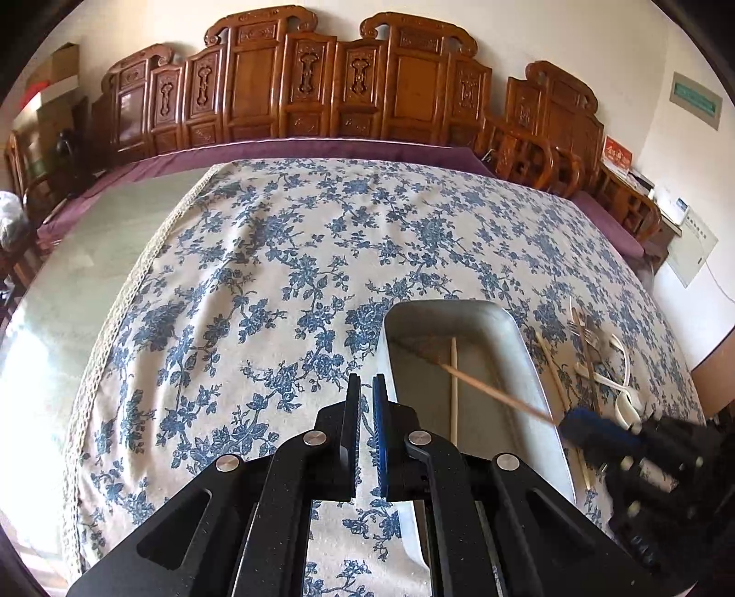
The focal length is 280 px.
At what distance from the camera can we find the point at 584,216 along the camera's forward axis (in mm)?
591

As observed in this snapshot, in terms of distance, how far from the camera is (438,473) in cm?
6.2

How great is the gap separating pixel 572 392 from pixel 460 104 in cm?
126.1

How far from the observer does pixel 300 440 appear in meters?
0.08

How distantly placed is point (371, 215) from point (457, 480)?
15.81 inches

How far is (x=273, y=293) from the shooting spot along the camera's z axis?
0.961 ft

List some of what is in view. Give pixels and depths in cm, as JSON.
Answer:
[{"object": "metal tray", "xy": [519, 340], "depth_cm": 22.0}, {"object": "pale chopstick", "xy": [454, 395], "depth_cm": 23.4}, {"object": "brown chopstick", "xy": [490, 390], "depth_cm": 23.4}, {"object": "fork", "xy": [594, 337], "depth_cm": 29.6}]

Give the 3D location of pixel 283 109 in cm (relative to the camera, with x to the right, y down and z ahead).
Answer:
(-35.6, -86.6, 94.2)

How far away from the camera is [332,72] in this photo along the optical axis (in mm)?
858

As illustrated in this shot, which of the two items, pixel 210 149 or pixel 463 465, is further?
pixel 210 149

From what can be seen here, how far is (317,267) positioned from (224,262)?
0.11 metres

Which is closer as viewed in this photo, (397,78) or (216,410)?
(216,410)

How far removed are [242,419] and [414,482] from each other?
0.610 ft

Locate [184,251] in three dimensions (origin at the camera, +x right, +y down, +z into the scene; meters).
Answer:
(-0.252, -0.084, 0.325)

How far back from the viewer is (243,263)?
31.4cm

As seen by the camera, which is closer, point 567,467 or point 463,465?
point 463,465

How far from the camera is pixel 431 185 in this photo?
0.51 m

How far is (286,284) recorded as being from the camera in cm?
30.5
